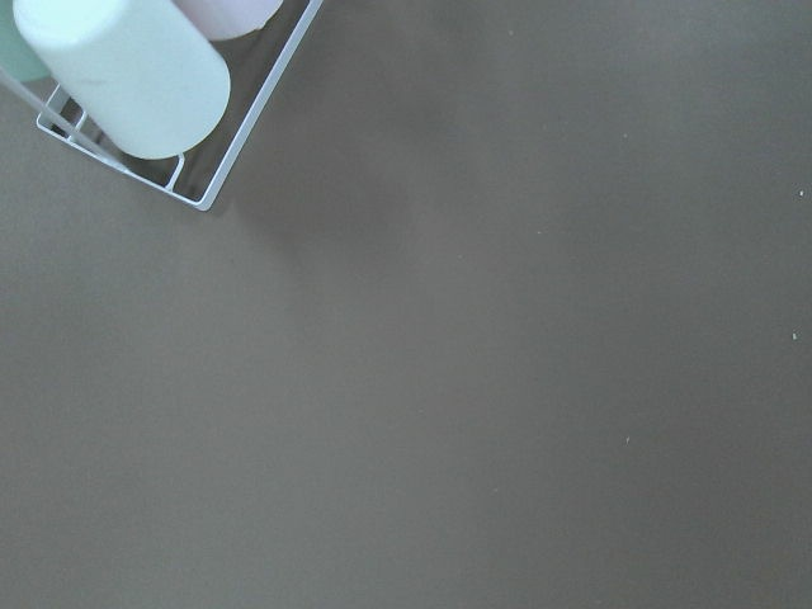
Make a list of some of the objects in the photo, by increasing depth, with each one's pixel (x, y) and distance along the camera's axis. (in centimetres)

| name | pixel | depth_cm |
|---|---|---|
| white cup | [144, 74] | 27.5 |
| green cup | [17, 57] | 29.5 |
| white wire rack | [256, 62] | 41.5 |

